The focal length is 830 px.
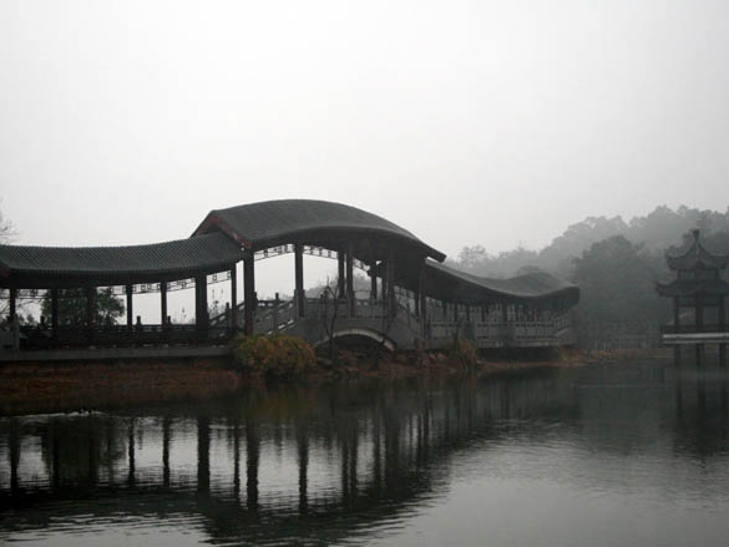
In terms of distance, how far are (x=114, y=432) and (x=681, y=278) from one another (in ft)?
146

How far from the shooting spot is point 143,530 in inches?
436

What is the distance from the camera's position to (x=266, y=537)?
1057 cm

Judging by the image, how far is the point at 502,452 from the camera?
17.1 m

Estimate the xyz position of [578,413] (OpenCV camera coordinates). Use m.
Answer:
(6.34, 4.13, 24.61)

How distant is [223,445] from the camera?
17990 millimetres

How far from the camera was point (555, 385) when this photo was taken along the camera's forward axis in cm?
3648

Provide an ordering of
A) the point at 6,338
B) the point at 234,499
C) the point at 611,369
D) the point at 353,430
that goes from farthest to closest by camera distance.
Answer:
the point at 611,369 > the point at 6,338 > the point at 353,430 > the point at 234,499

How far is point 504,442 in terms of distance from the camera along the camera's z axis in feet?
60.9

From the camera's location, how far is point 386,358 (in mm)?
44837

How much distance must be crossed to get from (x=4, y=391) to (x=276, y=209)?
1674 cm

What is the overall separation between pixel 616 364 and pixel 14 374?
38.5 metres

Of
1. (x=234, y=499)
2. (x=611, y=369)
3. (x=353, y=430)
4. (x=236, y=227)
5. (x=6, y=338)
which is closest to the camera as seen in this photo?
(x=234, y=499)

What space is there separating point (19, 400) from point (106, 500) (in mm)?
17266

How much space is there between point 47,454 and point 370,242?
29.4m

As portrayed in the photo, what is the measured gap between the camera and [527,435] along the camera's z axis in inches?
775

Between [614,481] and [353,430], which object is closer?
[614,481]

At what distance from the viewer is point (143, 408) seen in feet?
84.0

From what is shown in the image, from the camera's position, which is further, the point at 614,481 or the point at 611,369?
the point at 611,369

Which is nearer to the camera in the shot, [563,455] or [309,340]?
[563,455]

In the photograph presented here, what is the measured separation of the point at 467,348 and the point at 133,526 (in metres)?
38.5

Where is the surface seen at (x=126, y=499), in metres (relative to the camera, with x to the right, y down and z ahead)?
(-3.71, 3.51, 13.02)

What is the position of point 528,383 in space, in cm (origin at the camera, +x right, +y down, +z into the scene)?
(749, 499, 3792)
